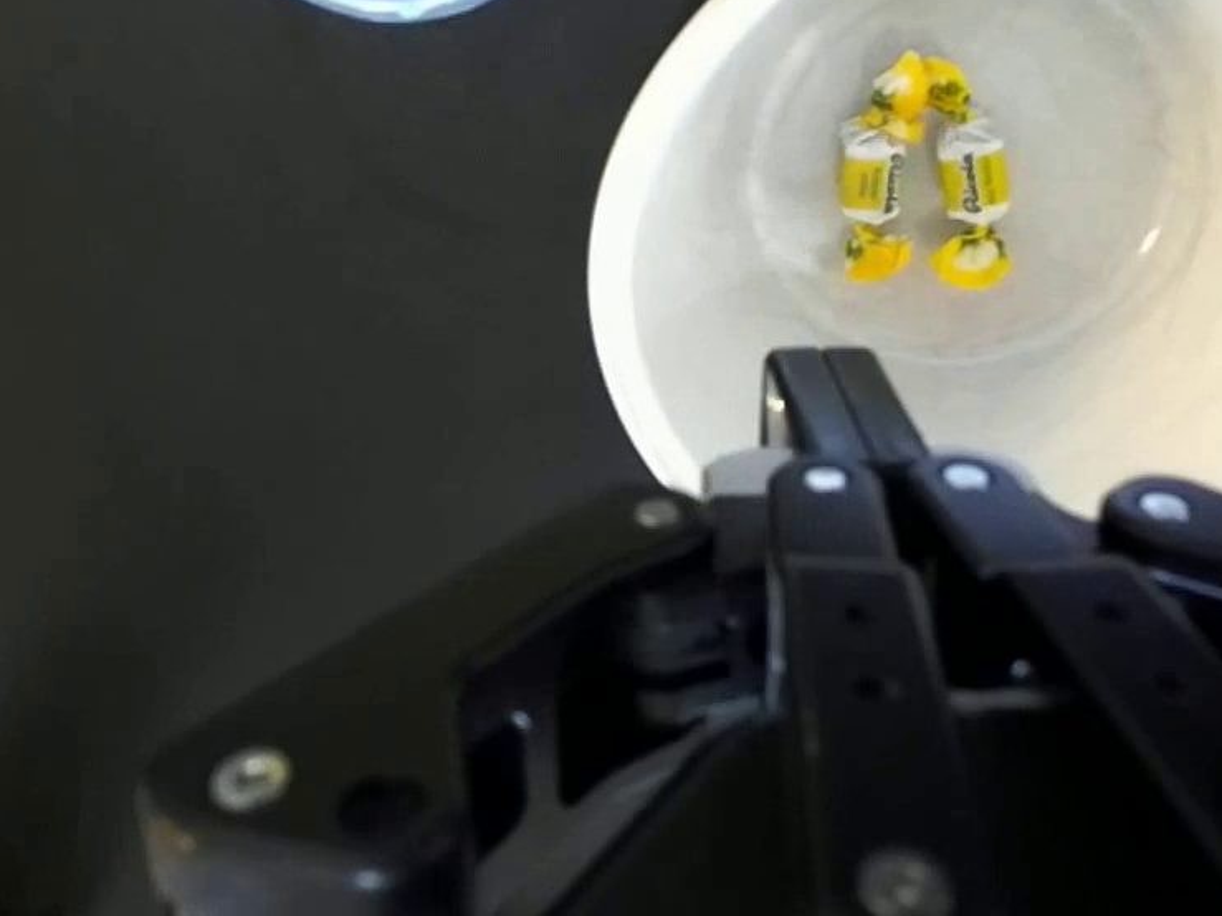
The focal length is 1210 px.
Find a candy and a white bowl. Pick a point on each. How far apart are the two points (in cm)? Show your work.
Candy: at (971, 149), depth ≈ 27.3 cm
White bowl: at (1116, 372), depth ≈ 27.9 cm
Difference in the image plane ≈ 6.2 cm
Depth difference = 27.9 - 27.3 = 0.6 cm
Total distance = √(difference in the image plane² + depth difference²) = √(6.2² + 0.6²) = 6.2 cm
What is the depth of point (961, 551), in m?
0.12
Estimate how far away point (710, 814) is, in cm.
8.5
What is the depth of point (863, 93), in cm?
27.9
